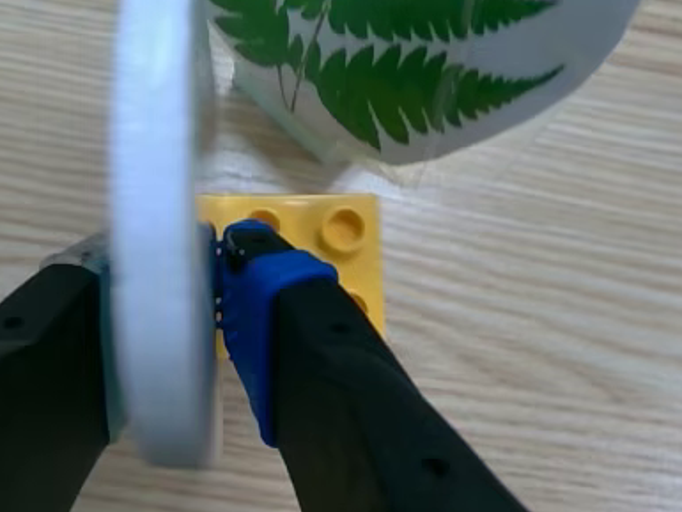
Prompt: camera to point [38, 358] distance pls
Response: 83 mm

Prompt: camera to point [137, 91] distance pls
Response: 83 mm

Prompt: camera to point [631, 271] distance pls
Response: 184 mm

